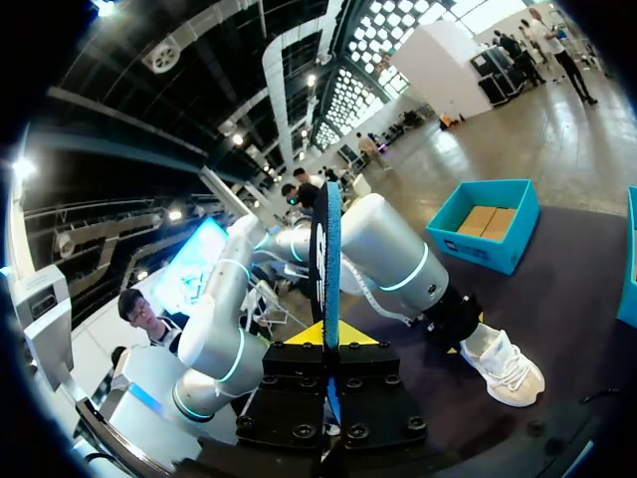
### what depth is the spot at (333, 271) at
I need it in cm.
8.9

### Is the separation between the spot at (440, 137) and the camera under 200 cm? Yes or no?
no

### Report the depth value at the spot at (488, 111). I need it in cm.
340.1

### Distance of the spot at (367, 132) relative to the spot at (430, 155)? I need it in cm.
355.4

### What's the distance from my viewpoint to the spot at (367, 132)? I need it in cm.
698.6

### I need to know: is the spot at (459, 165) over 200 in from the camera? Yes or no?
no

